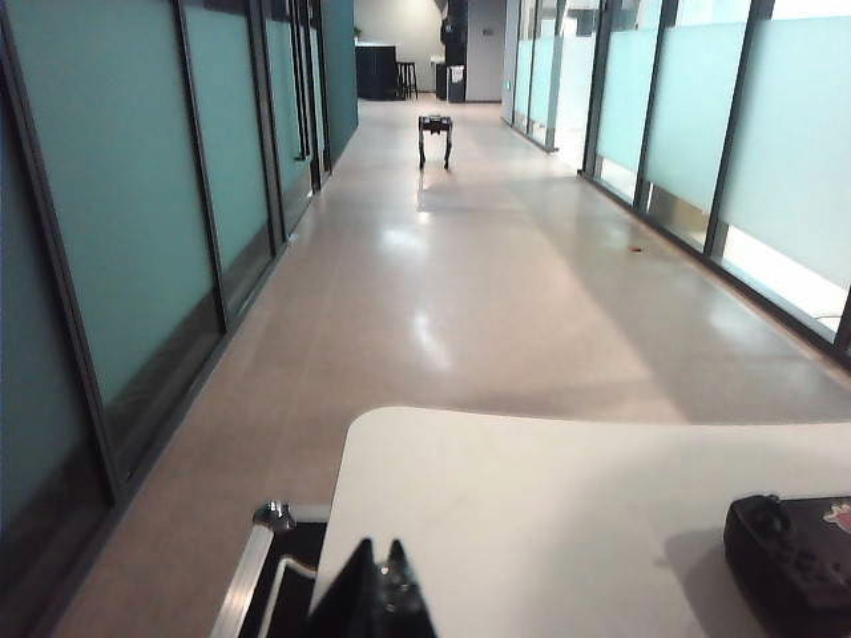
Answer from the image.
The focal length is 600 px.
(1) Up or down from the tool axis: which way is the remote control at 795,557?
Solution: Go down.
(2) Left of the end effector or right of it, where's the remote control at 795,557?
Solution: From what I can see, right.
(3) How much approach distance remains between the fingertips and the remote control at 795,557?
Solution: 20.8cm.
